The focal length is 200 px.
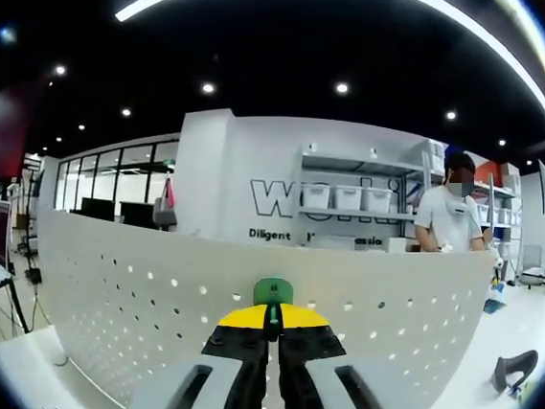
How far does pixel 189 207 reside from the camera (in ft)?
8.02

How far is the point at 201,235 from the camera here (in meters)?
2.40

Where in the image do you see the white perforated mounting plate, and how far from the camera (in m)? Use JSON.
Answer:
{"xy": [136, 300], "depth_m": 0.140}

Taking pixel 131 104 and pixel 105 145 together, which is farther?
pixel 105 145

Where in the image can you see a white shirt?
(449,215)

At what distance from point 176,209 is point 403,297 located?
8.884 ft

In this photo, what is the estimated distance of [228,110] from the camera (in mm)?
2546

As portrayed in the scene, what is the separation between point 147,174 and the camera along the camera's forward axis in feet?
11.05

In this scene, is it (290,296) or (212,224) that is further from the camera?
(212,224)

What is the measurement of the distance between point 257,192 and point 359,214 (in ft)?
4.32

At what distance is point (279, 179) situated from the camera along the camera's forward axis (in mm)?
2608

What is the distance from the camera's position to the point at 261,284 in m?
0.12

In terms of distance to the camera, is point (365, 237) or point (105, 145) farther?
point (105, 145)

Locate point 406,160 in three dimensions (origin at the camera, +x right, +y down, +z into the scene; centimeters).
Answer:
(196.2, -66.4, 245.5)

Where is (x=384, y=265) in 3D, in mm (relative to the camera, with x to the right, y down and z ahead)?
(76, 41, 118)

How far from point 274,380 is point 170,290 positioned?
114 millimetres

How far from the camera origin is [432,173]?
5.945 feet

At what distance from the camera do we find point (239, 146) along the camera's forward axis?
8.909ft

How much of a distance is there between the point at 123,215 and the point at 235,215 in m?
2.48
